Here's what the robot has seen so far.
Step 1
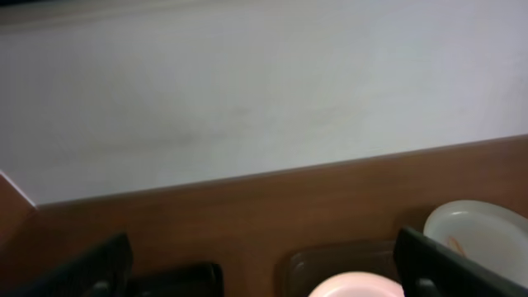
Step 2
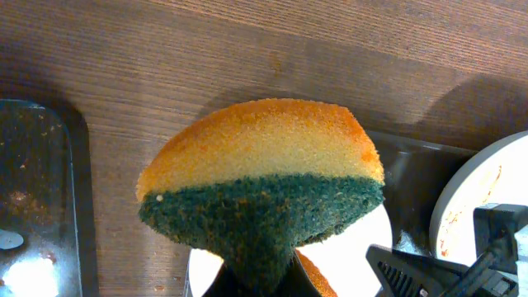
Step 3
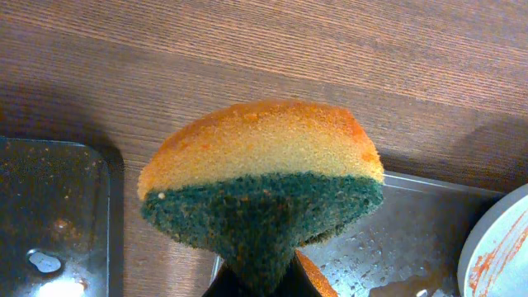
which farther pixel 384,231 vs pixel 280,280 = Pixel 384,231.
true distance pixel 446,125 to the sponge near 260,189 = 25.4cm.
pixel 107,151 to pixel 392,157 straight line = 25.7cm.
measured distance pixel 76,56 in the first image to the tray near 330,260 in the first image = 55.6cm.
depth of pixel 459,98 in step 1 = 54.0cm.
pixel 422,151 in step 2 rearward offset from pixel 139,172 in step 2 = 3.8cm.
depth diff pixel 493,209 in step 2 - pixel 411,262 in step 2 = -4.8cm.
